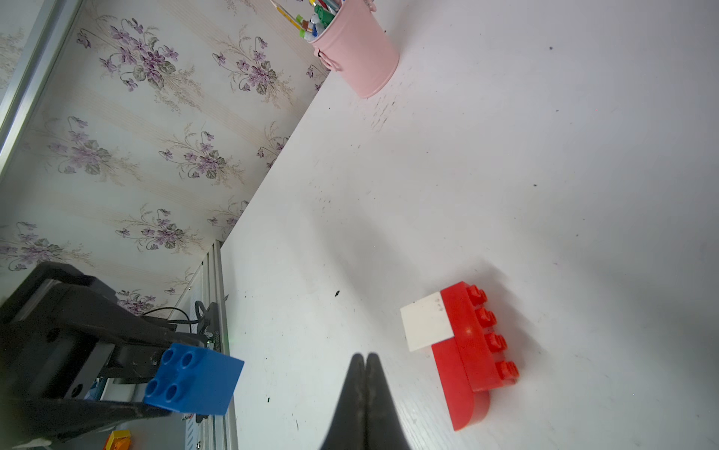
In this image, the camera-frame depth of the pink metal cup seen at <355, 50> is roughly 37.5 cm.
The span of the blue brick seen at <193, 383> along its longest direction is 4.6 cm.
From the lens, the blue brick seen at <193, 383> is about 14.8 cm away.
